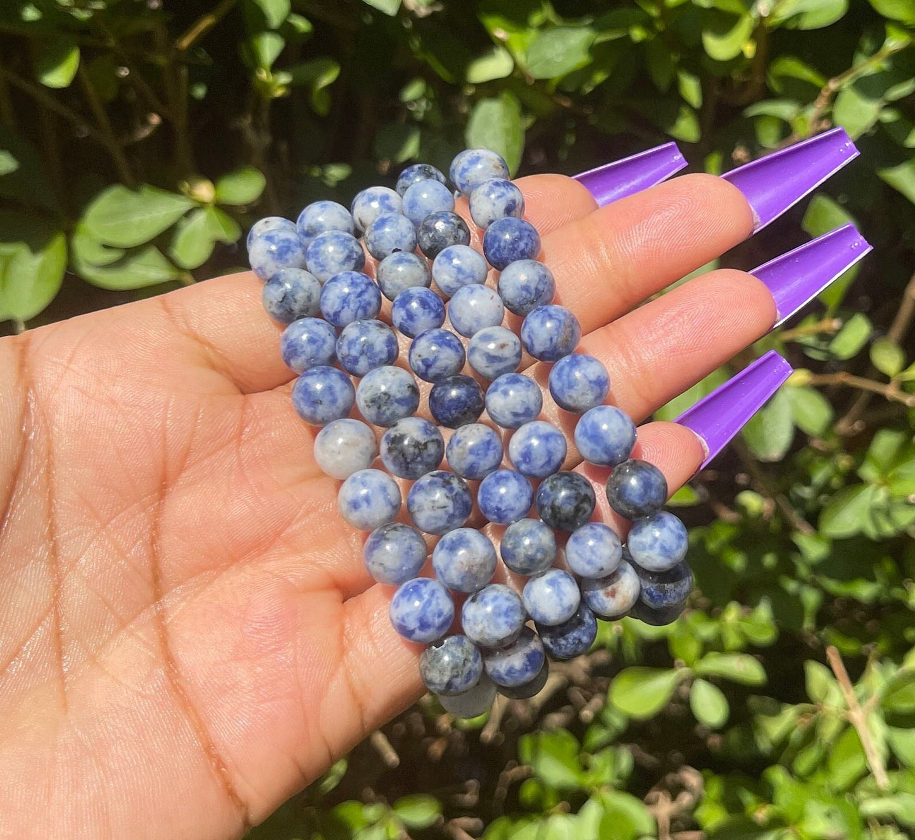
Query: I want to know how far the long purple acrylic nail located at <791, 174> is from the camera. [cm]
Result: 18.9 centimeters
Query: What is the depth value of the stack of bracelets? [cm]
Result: 17.5 centimeters
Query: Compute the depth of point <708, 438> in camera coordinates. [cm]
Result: 18.7 centimeters
